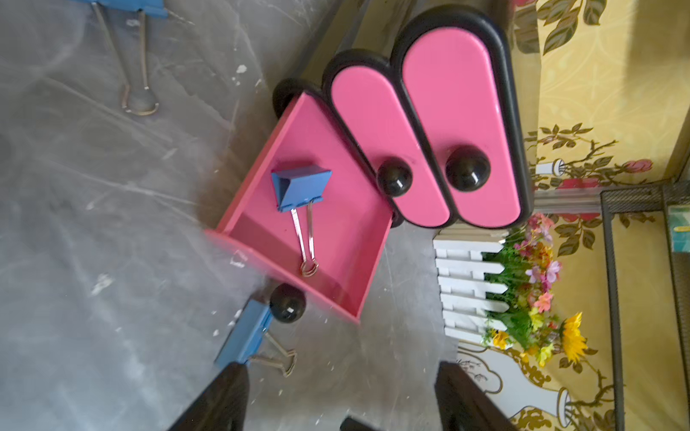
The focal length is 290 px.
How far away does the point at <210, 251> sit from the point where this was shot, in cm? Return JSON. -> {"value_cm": 21.1}
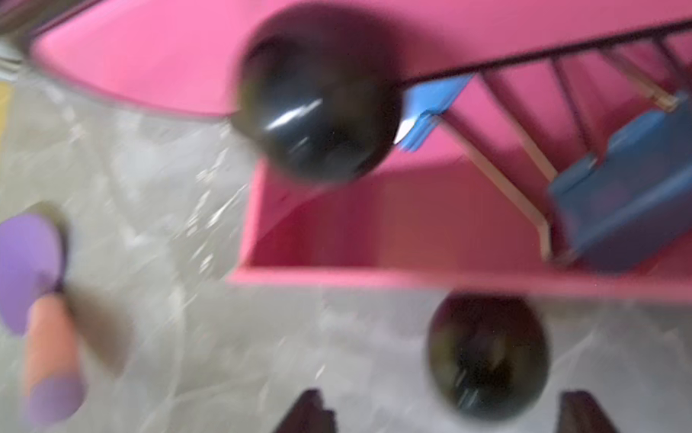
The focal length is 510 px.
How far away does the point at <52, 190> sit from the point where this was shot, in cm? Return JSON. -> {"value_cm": 43.1}
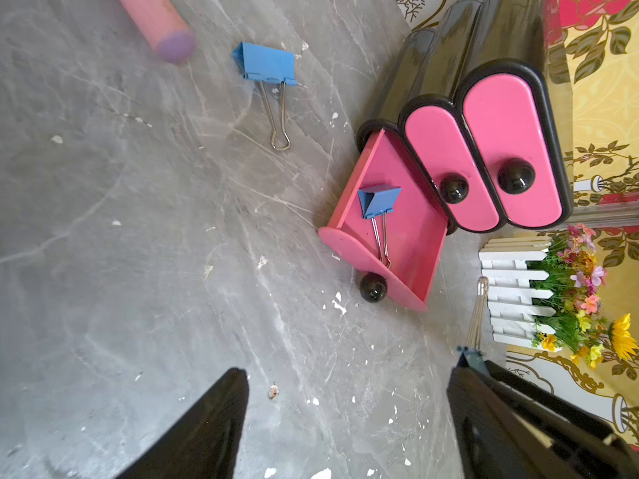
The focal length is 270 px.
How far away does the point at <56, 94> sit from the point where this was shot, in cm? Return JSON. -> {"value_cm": 16.3}
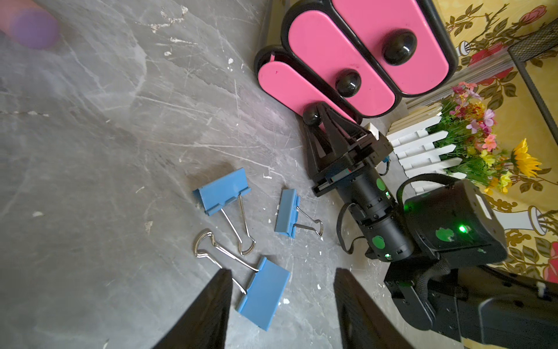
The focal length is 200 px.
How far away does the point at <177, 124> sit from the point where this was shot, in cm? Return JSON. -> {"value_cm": 19.1}
